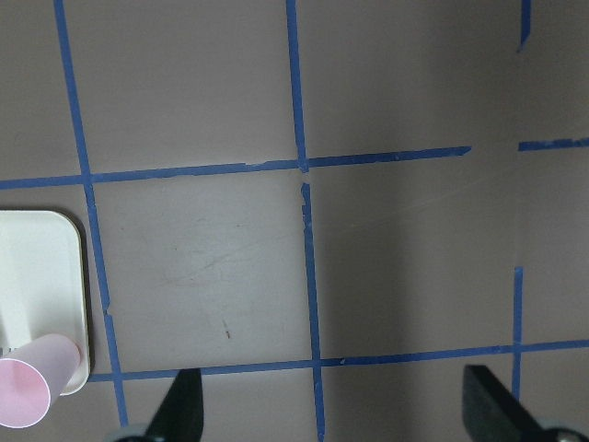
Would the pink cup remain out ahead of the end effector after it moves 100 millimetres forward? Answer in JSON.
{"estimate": true}
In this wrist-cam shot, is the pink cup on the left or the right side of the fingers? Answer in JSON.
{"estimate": "left"}
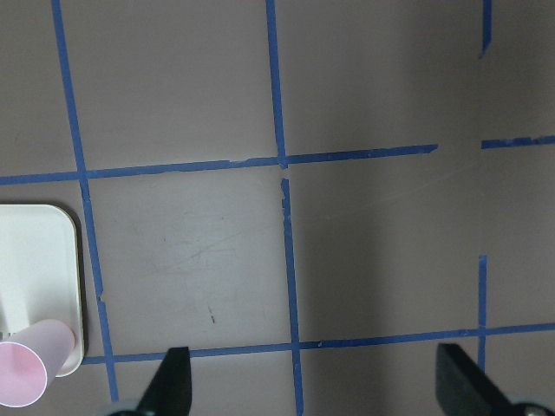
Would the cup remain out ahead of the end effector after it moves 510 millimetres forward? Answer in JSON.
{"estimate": false}
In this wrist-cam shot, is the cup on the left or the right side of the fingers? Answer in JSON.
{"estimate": "left"}
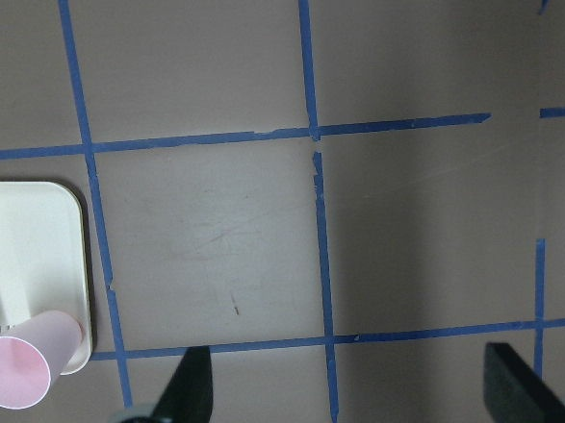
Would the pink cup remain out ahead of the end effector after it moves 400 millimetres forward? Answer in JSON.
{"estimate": false}
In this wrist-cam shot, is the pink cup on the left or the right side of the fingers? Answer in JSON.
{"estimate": "left"}
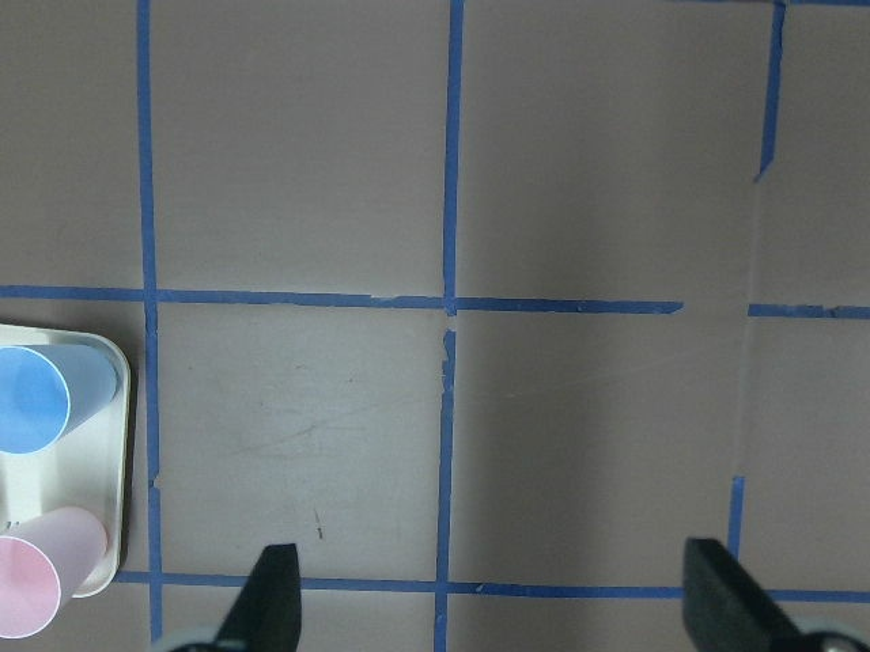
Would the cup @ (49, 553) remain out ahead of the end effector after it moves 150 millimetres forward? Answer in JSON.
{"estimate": true}
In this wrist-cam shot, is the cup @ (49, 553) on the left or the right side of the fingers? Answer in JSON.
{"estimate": "left"}
